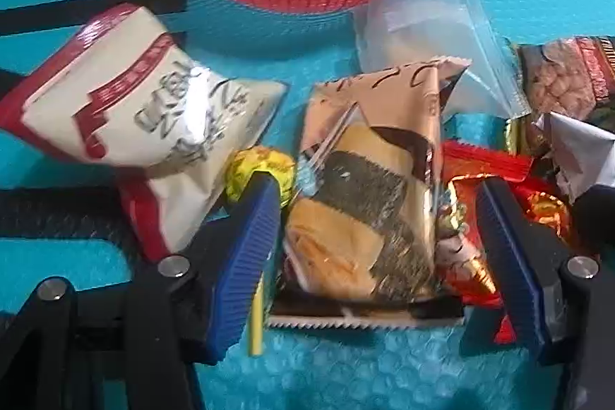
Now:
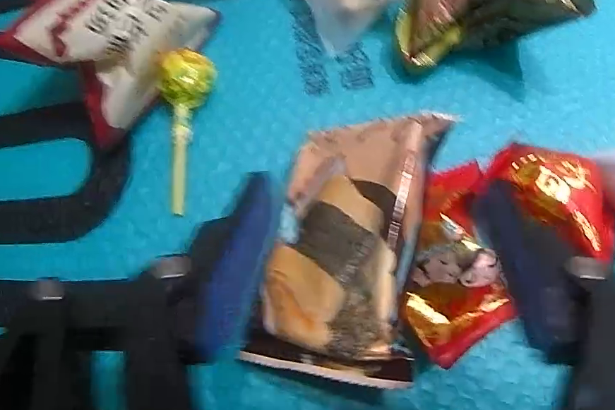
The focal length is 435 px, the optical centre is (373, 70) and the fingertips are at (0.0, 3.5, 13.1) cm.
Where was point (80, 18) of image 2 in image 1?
[124, 106]
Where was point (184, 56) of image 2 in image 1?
[268, 160]
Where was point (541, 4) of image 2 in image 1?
out of view
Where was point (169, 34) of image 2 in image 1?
[245, 130]
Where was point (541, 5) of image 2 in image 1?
out of view
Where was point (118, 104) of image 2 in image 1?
[182, 225]
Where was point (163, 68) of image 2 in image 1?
[235, 174]
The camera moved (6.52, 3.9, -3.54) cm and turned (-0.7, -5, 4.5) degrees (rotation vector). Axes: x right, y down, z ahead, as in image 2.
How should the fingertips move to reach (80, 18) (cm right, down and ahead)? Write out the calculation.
In image 1: (124, 106)
Lens distortion: too large to triangulate
Estimated depth: about 16.2 cm
Right of the camera: about -13.2 cm
Down from the camera: about -2.3 cm
Offset = (right, down, depth) - fingertips = (-13.2, -2.3, 16.2) - (0.0, 3.5, 13.1) = (-13.2, -5.8, 3.1) cm
If I closed now, would that point be between the fingertips? no
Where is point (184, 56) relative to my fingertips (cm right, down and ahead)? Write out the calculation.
In image 1: (268, 160)
Lens distortion: too large to triangulate
Estimated depth: about 18.8 cm
Right of the camera: about -8.8 cm
Down from the camera: about -0.7 cm
Offset = (right, down, depth) - fingertips = (-8.8, -0.7, 18.8) - (0.0, 3.5, 13.1) = (-8.8, -4.2, 5.7) cm
If I closed now, would that point be between the fingertips? no
